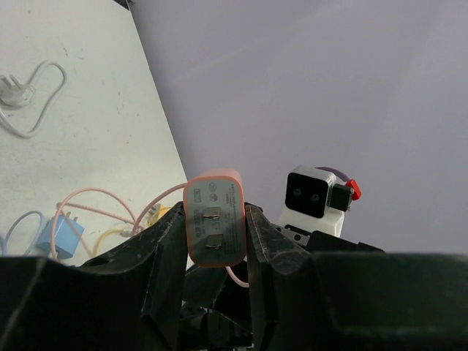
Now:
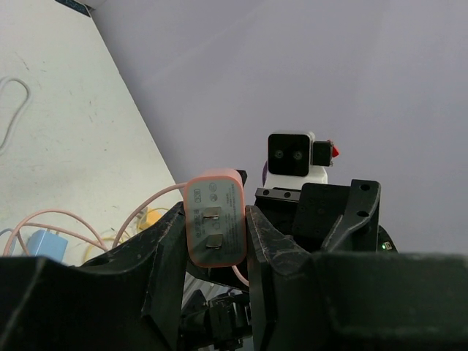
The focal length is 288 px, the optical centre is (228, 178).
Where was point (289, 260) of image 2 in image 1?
on the gripper
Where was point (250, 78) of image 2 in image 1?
[277, 91]
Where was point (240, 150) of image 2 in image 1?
[257, 160]
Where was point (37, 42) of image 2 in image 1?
[78, 29]
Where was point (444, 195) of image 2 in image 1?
[454, 234]
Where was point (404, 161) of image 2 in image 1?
[418, 195]
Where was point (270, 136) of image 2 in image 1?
moved
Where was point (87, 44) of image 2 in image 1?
[123, 36]
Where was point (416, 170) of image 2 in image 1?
[429, 205]
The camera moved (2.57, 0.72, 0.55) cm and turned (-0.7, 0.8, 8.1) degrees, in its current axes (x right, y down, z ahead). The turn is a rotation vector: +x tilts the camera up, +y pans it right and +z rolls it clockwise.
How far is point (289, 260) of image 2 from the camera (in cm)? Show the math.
In image 1: it moves with the camera, so can't triangulate
Depth by eye ≈ 7.5 cm
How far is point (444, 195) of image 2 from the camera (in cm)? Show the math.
In image 1: (454, 234)
Lens distortion: small
With the camera's turn undone = (454, 234) rotated by (0.7, -0.8, -8.1) degrees = (453, 198)
Shift in x = 453 − 444 = 9 px, too small to triangulate
Depth by eye ≈ 64.3 cm
